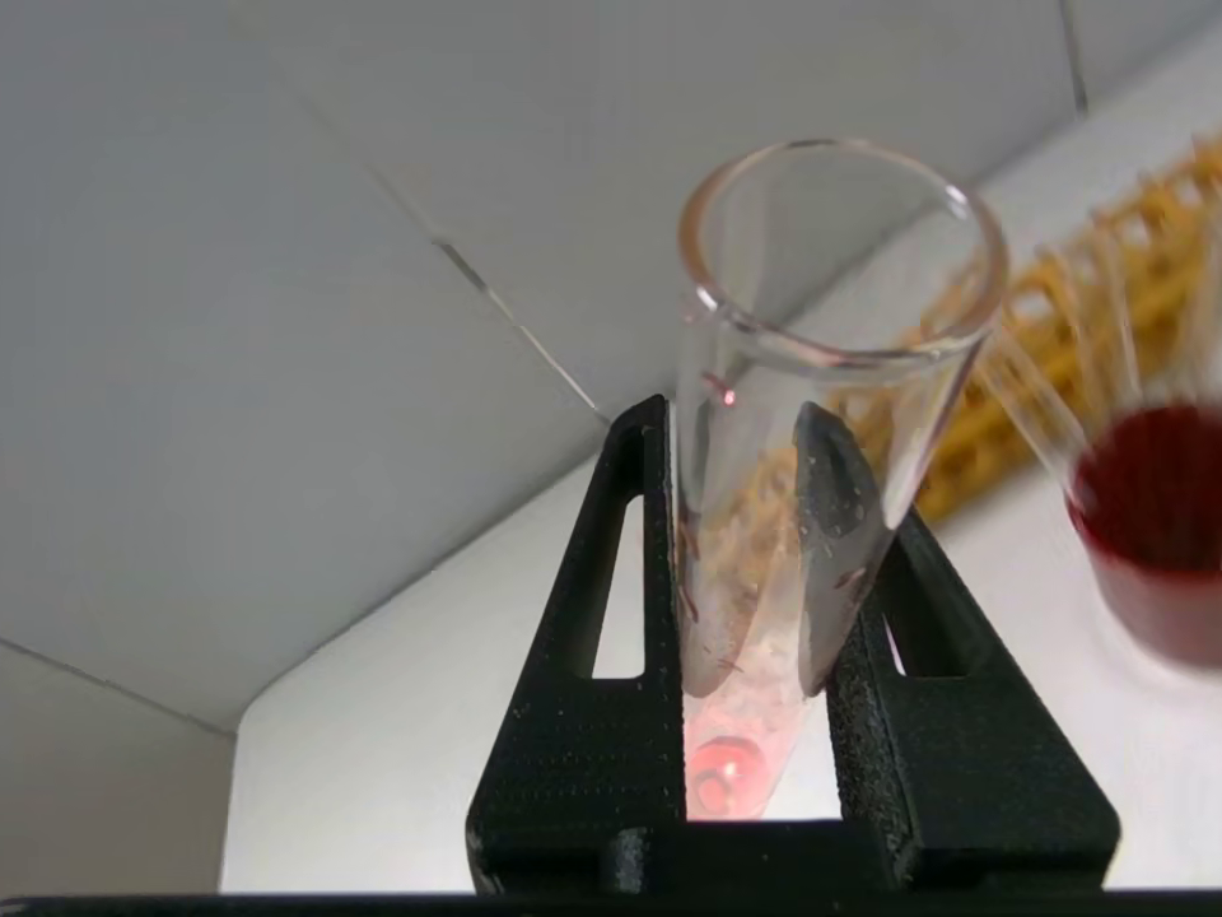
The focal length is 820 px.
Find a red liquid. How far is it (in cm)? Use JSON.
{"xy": [1204, 488], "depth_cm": 32.1}
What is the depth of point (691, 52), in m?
0.479
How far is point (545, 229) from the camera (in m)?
0.516
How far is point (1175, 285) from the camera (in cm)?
41.9
